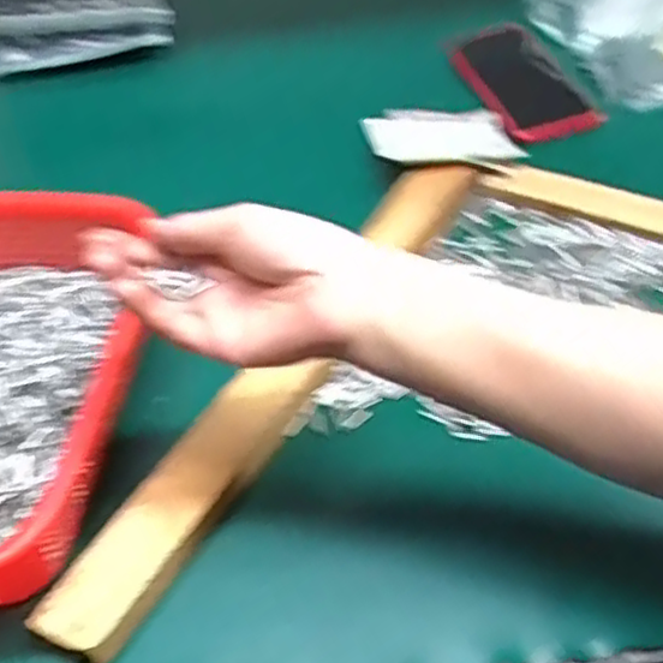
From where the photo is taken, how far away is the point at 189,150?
3.313 feet

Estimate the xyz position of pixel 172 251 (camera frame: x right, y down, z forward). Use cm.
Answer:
(-7.9, -3.9, 41.6)

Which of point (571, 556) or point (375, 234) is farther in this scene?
point (375, 234)

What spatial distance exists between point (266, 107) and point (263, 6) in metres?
0.119

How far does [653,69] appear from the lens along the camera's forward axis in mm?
735

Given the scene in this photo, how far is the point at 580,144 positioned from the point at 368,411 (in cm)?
38.7

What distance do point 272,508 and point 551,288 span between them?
250 millimetres

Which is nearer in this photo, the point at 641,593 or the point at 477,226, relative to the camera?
the point at 641,593

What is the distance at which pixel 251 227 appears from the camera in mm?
389

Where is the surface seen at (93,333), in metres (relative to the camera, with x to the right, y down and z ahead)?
(-0.154, 0.001, 0.540)

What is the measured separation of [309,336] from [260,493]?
6.38 inches

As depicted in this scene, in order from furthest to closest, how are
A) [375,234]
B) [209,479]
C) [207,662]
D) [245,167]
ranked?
[245,167] → [375,234] → [209,479] → [207,662]

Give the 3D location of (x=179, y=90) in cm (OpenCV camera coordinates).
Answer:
(-17.9, -28.3, 99.1)

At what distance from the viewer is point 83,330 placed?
53.9 centimetres

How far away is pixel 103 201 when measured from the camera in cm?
57.4

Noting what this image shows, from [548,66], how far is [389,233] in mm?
281

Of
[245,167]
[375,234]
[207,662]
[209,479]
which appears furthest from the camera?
[245,167]

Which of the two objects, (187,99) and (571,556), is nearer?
(571,556)

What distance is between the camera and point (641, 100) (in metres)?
0.723

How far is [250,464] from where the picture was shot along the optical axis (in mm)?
490

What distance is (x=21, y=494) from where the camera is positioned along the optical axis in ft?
1.574

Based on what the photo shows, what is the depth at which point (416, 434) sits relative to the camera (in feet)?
1.677

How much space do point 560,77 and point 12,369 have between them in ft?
1.780
